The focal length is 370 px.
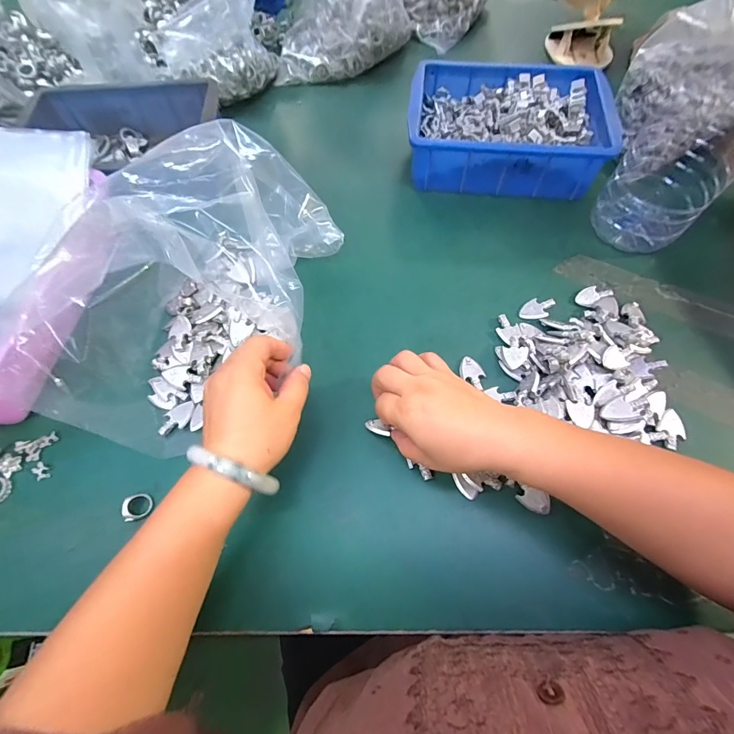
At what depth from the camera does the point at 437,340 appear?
397 mm

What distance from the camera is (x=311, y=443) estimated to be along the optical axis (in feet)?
1.116

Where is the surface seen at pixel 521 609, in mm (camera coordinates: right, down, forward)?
(122, 191, 289)

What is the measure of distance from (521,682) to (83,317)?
399mm

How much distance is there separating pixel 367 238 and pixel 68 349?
0.327 meters

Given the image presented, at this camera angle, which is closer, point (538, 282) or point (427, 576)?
point (427, 576)

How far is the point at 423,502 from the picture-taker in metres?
0.325

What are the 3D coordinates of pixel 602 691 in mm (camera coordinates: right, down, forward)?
(119, 164, 185)

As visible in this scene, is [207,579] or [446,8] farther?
[446,8]

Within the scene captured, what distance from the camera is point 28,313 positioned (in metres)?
0.285

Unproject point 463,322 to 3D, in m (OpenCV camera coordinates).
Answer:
(0.107, -0.050, 0.407)

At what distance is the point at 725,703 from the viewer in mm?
168

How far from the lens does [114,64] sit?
0.519 meters

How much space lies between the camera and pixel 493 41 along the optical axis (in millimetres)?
686

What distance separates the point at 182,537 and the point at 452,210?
0.459 meters

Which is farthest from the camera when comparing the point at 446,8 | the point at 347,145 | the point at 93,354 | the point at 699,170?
the point at 446,8

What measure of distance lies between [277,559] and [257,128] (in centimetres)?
60.3

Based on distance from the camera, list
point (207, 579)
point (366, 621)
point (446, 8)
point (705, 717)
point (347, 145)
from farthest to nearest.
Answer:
point (446, 8) → point (347, 145) → point (366, 621) → point (207, 579) → point (705, 717)

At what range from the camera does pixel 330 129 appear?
0.580m

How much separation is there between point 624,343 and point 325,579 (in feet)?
1.176

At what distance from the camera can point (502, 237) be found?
45.1 cm

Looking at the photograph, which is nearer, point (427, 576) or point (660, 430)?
point (427, 576)

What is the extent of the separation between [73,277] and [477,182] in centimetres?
45.0
